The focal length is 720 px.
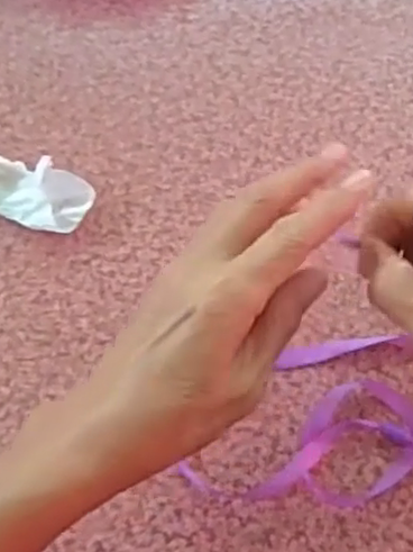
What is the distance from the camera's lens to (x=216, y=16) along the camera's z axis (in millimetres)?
506

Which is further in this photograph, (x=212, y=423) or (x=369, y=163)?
(x=369, y=163)

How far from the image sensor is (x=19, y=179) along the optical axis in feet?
1.495

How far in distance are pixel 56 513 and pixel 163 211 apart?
205 millimetres

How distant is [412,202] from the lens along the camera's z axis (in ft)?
1.052

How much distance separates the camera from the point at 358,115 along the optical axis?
1.532 feet

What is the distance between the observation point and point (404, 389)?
396mm

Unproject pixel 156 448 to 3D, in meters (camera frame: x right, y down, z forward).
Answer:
(-0.019, 0.069, 0.304)

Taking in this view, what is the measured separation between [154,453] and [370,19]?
13.63 inches

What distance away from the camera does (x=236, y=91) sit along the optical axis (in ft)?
1.572

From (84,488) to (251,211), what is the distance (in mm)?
132

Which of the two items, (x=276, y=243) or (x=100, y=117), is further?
(x=100, y=117)

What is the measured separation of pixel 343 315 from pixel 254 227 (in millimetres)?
120

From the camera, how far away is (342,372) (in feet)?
1.323

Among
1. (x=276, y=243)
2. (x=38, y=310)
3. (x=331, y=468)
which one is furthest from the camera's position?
(x=38, y=310)

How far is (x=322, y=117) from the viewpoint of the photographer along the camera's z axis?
0.468 m

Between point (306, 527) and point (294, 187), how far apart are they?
17.5 cm

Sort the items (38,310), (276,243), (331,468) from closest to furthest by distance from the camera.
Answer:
(276,243) → (331,468) → (38,310)

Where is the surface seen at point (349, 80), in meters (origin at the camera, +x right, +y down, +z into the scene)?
(0.098, -0.134, 0.477)

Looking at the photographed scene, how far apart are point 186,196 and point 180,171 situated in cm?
1.8

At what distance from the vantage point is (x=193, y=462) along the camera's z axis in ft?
1.286

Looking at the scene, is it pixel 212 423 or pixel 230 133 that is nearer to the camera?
pixel 212 423

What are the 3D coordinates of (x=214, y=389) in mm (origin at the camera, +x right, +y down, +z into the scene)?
(4, 46, 305)
